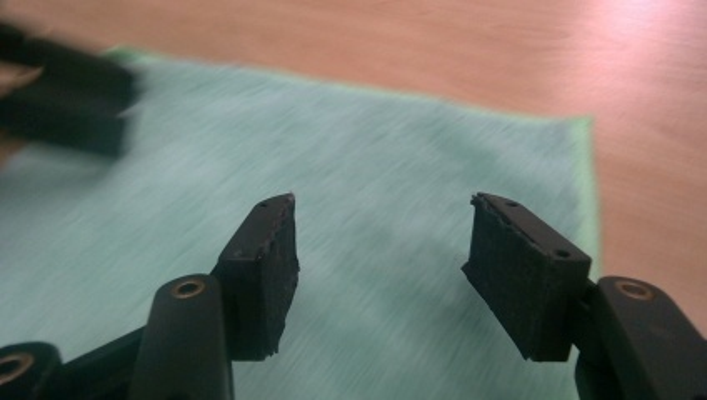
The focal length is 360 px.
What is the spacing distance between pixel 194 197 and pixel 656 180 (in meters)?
0.176

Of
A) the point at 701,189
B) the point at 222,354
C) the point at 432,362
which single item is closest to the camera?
the point at 222,354

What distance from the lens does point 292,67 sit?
188 mm

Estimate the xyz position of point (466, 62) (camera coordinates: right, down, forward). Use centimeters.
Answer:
(5.5, -6.7, 17.5)

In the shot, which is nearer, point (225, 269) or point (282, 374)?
point (225, 269)

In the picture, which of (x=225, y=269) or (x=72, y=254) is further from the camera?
(x=72, y=254)

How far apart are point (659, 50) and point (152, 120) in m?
0.241

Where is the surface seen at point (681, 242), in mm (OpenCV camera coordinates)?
(107, 14, 117)

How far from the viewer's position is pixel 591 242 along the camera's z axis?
0.120m

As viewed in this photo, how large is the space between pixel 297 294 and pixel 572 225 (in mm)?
97

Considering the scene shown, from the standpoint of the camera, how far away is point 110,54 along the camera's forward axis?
214 mm

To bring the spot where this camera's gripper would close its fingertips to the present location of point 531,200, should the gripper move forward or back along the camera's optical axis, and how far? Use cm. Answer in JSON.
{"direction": "forward", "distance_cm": 1.9}

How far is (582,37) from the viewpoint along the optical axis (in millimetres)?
176

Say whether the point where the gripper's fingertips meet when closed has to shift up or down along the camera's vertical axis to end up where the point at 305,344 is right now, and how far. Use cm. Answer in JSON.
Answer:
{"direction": "down", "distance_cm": 3.7}

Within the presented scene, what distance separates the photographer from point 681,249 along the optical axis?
116mm

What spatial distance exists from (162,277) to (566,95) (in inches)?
7.07

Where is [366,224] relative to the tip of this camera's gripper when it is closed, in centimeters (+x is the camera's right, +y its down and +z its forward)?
(-0.4, 0.0, 2.1)

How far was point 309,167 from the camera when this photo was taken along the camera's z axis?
15.1 centimetres

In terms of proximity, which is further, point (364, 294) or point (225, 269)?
point (364, 294)

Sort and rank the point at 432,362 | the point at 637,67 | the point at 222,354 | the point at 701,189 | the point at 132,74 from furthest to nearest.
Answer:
the point at 132,74 → the point at 637,67 → the point at 701,189 → the point at 432,362 → the point at 222,354

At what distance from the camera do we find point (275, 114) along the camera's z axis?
170 millimetres

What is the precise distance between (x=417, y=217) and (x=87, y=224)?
133mm

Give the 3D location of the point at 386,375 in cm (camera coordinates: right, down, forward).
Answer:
(1.0, 5.1, 10.5)

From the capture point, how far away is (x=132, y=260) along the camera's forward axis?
13.6 centimetres

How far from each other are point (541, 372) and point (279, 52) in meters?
0.185

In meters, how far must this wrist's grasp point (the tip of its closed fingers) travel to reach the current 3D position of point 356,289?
0.024

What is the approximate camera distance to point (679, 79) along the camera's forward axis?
0.507ft
